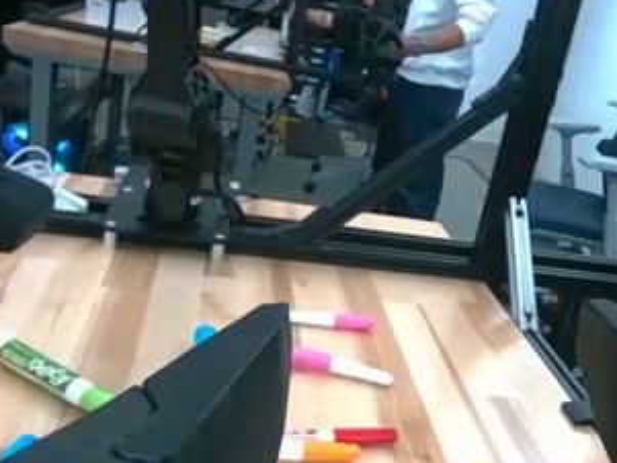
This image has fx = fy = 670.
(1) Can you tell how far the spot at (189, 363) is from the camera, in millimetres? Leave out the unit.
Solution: 83
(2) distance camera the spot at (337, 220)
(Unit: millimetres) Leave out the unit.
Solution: 726
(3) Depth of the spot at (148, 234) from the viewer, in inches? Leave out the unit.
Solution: 27.3
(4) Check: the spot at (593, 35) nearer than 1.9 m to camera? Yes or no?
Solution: no
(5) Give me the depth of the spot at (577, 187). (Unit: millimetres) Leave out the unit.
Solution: 2546
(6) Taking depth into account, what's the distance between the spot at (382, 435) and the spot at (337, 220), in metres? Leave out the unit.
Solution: 0.306
